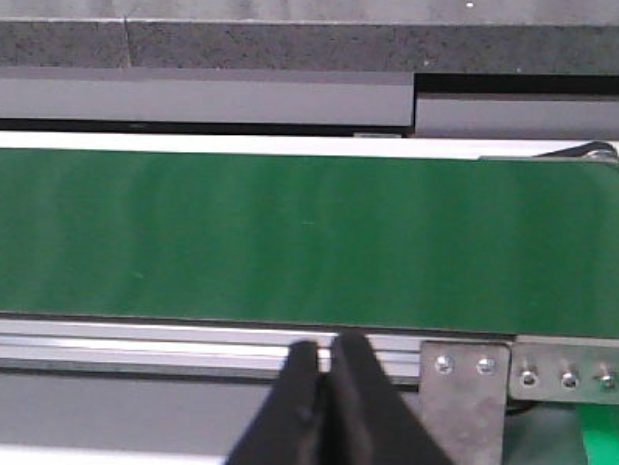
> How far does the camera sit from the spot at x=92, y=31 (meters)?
0.587 m
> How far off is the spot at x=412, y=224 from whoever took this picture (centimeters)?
36.7 cm
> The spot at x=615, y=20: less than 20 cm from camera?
No
